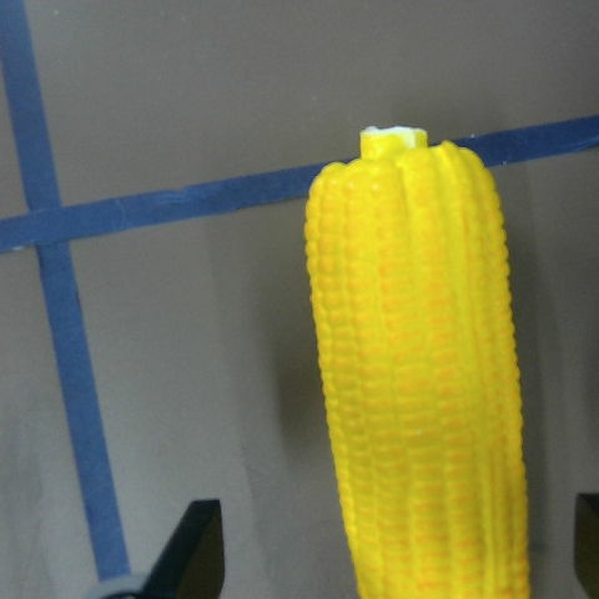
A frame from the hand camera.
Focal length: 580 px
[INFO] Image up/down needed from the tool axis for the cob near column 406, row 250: Up.
